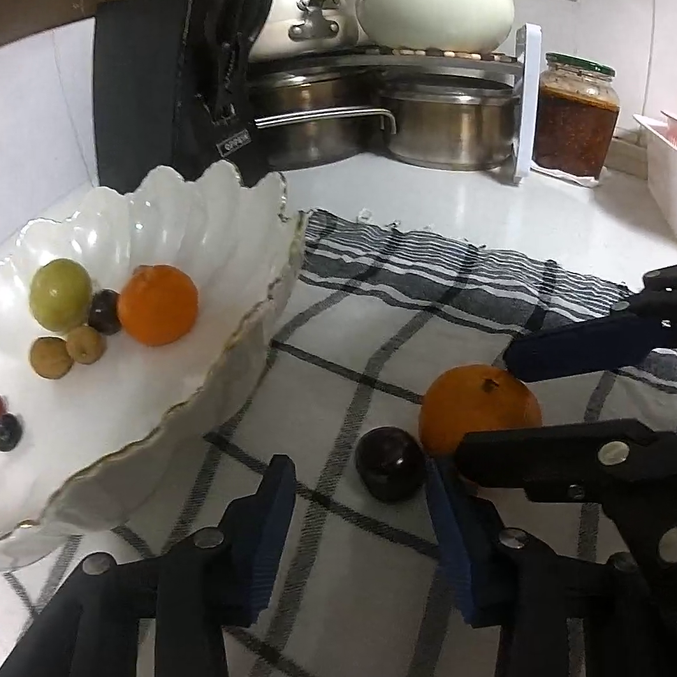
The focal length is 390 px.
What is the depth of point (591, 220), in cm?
29.8
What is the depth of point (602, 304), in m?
0.207
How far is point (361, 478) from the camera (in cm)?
13.6
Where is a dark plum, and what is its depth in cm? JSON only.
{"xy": [389, 465], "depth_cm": 13.0}
